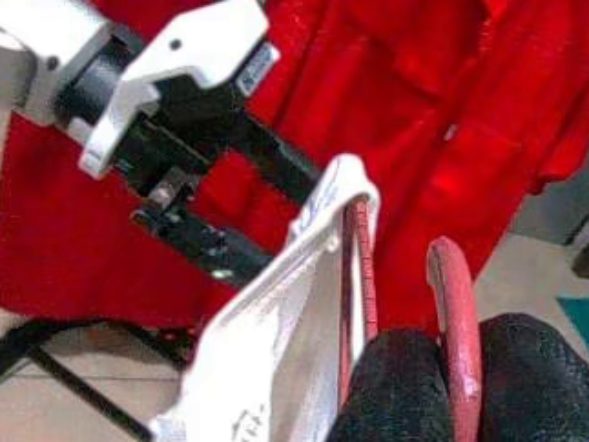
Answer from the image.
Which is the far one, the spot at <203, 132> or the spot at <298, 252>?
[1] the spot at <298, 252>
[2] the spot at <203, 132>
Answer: 2
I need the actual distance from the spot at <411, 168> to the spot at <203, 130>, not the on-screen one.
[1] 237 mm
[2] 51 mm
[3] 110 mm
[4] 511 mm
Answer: 4
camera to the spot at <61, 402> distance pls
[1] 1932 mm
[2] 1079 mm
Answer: 2
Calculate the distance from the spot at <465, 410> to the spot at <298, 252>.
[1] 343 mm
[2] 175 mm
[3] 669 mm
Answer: 2
